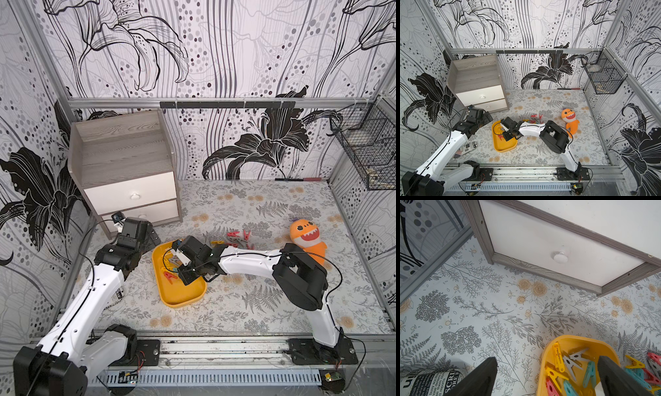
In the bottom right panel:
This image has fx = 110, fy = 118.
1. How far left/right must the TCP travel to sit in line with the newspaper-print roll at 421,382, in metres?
Left: 0.20m.
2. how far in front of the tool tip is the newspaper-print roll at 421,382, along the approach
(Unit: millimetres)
39mm.
